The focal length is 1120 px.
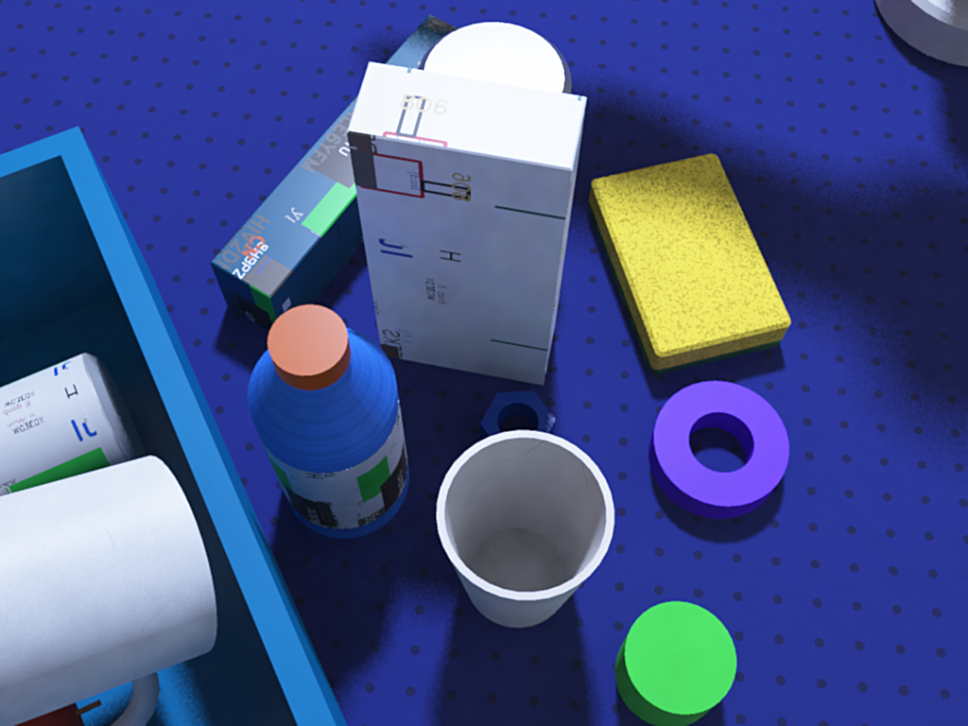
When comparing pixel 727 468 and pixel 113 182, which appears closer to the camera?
pixel 727 468

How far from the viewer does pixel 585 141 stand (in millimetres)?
646

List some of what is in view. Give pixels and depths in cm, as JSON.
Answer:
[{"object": "cylinder", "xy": [675, 665], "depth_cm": 47.7}, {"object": "sponge", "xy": [686, 264], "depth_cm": 58.1}]

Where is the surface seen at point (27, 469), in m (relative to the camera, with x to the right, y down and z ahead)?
(-0.199, 0.046, 0.488)

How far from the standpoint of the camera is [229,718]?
19.62 inches

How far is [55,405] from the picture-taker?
19.43 inches

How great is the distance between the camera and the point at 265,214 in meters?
0.569

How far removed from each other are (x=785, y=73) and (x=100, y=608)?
498mm

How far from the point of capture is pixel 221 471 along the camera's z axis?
426mm

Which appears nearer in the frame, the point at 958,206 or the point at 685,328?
the point at 685,328

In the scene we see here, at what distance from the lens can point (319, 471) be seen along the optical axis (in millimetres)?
458

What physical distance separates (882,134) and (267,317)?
1.210 feet

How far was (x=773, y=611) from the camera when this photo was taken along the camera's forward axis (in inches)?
20.69

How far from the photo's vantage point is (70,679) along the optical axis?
1.242ft

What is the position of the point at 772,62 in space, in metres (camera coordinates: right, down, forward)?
(0.174, -0.181, 0.674)

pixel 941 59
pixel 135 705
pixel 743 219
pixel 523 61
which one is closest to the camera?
pixel 135 705

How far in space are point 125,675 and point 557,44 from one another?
449 millimetres

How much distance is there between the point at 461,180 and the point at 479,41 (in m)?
0.136
